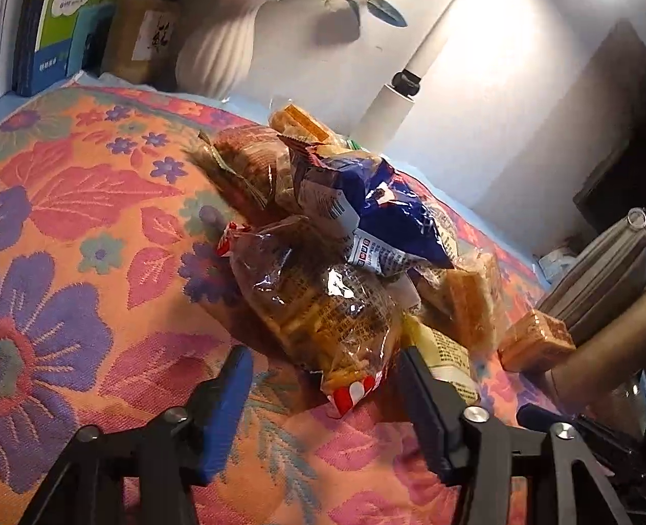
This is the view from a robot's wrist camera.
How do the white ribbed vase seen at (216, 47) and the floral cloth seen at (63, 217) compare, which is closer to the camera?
Closer: the floral cloth
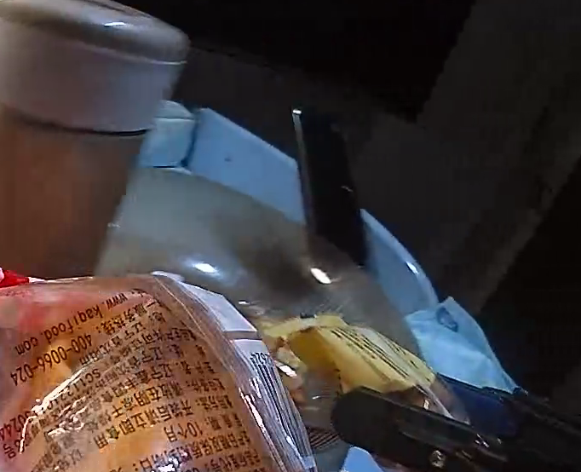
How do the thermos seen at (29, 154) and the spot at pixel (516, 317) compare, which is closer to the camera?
Closer: the thermos seen at (29, 154)
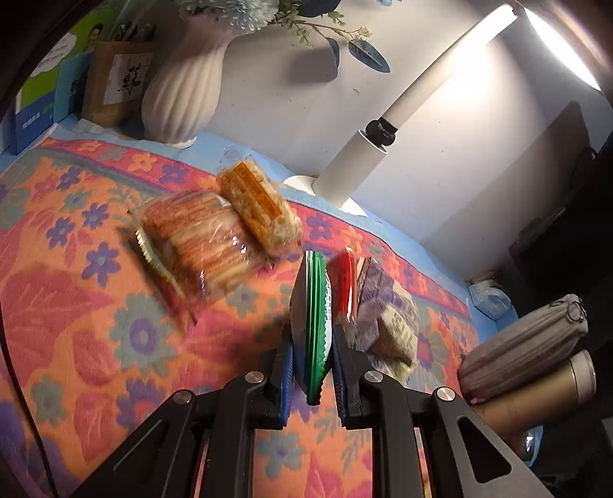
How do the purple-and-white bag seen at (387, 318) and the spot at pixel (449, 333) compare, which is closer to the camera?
Closer: the purple-and-white bag seen at (387, 318)
